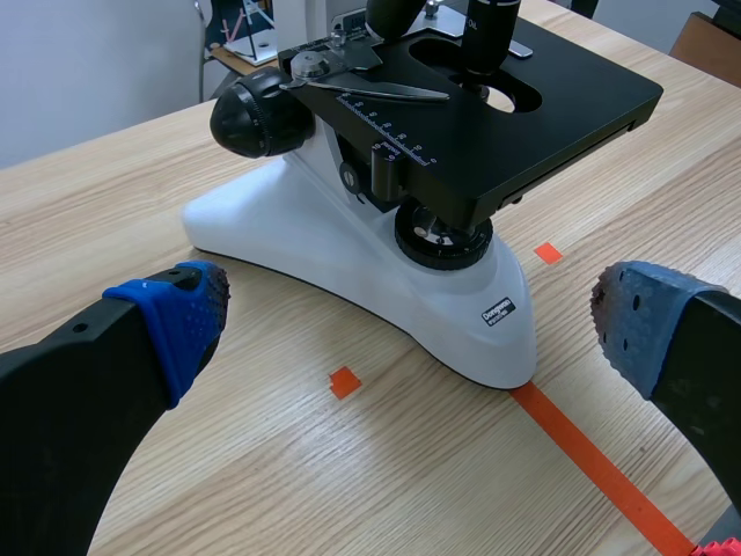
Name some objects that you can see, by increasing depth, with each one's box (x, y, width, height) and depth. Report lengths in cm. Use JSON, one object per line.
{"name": "white microscope", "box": [183, 0, 479, 389], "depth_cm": 19.3}
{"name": "orange tape strip", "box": [511, 382, 185, 174], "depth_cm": 27.8}
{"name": "orange tape square", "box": [330, 366, 31, 34], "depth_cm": 32.3}
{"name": "orange tape square", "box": [535, 242, 28, 23], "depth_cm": 40.4}
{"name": "brown cardboard box", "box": [670, 13, 71, 74], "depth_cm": 96.1}

